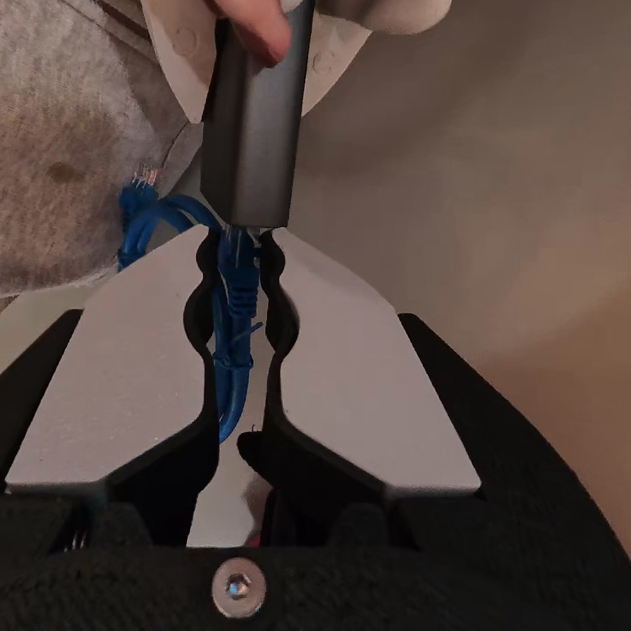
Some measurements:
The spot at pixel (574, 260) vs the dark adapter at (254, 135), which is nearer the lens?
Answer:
The dark adapter at (254, 135)
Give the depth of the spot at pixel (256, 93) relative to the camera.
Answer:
Around 4.2 in
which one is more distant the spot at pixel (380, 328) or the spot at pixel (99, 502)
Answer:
The spot at pixel (380, 328)
